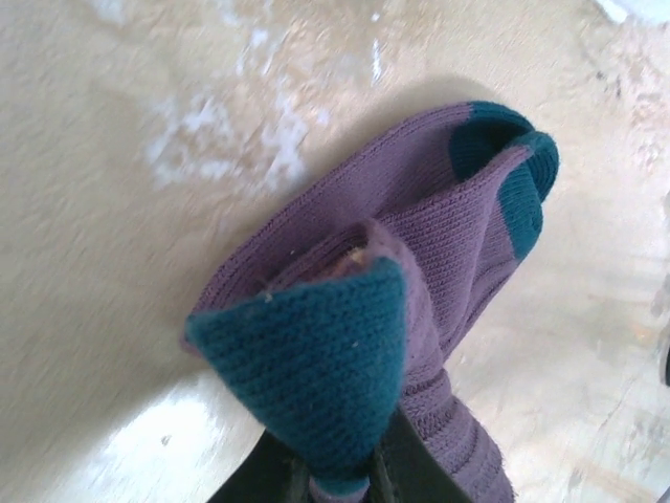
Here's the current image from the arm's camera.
Give the depth of the point at (272, 71) relative to the camera.
A. 0.05 meters
B. 0.02 meters
C. 0.01 meters
D. 0.10 meters
D. 0.10 meters
What depth does the camera see the point at (34, 43) at?
A. 0.07 meters
B. 0.03 meters
C. 0.15 meters
D. 0.02 meters
A. 0.07 meters
distance from camera to the point at (535, 210)?
A. 0.08 meters
B. 0.15 meters
B. 0.15 meters
Note to self: check how much farther the point at (650, 118) is from the camera than the point at (182, 423).
A. 0.16 meters
B. 0.29 meters
A. 0.16 meters
Find the depth of the point at (70, 477).
A. 0.04 meters
B. 0.18 meters
C. 0.02 meters
D. 0.09 meters
D. 0.09 meters
Depth of the point at (505, 352) from the viewer?
A. 0.19 meters
B. 0.12 meters
C. 0.07 meters
D. 0.04 meters
A. 0.19 meters
What's the distance between the point at (182, 423) and the point at (272, 71)?
A. 0.09 meters
B. 0.06 meters
C. 0.03 meters
A. 0.09 meters
How far apart are the point at (535, 210) and the point at (34, 43) in real space, point to point?
A. 0.68 meters
B. 0.32 meters
C. 0.15 meters
D. 1.43 meters
C. 0.15 meters
